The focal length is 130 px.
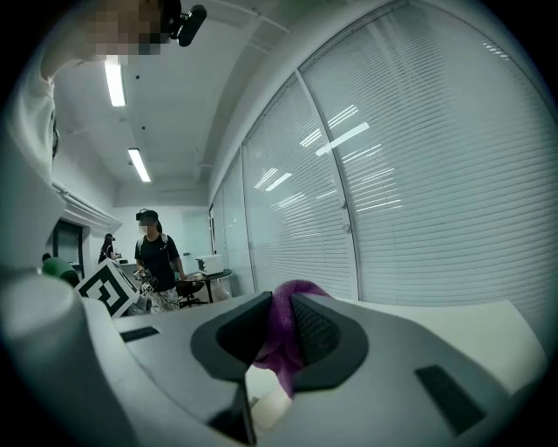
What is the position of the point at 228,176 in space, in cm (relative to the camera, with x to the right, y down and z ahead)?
(-87.0, -83.6, 211.0)

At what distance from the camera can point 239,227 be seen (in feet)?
5.483

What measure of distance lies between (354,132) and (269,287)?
124.7cm

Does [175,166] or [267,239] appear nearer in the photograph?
[267,239]

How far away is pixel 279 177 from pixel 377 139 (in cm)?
67.7

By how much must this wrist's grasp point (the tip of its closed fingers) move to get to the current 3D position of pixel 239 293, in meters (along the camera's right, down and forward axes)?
(-0.616, 1.010, 1.764)

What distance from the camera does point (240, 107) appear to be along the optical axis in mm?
1678

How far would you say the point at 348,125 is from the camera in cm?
50.2

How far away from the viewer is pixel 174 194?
3.579 metres

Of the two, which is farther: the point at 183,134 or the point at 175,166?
the point at 175,166

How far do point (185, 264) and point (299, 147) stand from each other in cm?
441.7

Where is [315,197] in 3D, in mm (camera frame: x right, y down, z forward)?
(195, -151, 697)

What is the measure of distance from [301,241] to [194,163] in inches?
156.64

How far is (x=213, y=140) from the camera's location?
2.596 metres

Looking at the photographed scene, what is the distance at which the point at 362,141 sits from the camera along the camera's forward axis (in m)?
0.465

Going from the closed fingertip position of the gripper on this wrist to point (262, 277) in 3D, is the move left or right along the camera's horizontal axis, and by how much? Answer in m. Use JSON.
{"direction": "left", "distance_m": 0.151}

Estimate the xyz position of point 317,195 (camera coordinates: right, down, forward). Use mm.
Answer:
(206, -158, 682)

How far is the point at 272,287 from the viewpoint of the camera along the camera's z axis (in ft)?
3.533

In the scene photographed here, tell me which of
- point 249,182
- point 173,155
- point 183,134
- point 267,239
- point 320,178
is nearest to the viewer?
point 320,178

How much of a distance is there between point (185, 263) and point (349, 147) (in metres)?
4.653

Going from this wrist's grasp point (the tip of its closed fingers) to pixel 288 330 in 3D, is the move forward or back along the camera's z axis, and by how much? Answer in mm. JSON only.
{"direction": "back", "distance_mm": 23}

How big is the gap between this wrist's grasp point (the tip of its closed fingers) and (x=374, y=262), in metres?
0.541

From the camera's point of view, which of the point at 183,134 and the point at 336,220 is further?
the point at 183,134

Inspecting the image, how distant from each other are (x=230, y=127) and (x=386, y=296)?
3.007 meters

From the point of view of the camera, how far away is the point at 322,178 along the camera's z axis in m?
0.652

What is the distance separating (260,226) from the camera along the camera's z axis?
1.213 metres

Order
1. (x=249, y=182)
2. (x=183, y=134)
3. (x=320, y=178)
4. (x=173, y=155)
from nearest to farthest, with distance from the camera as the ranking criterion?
(x=320, y=178) < (x=249, y=182) < (x=183, y=134) < (x=173, y=155)
